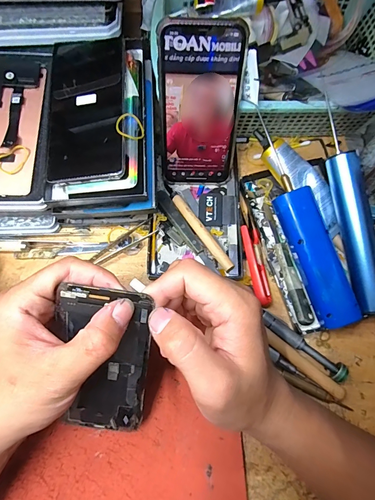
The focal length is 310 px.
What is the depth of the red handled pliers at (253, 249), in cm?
32.2
